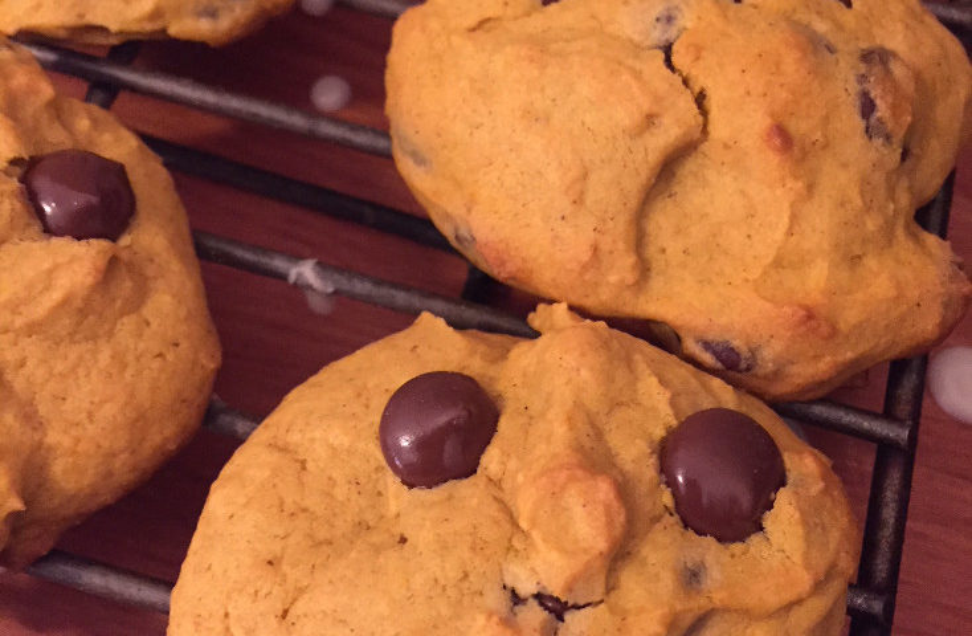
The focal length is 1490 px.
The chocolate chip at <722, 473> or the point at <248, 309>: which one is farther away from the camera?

point at <248, 309>

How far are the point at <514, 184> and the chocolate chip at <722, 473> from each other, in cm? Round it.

3

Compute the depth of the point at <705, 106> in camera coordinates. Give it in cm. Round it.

13

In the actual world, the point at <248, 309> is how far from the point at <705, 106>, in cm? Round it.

5

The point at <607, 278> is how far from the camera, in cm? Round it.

13

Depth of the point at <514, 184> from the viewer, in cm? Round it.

13

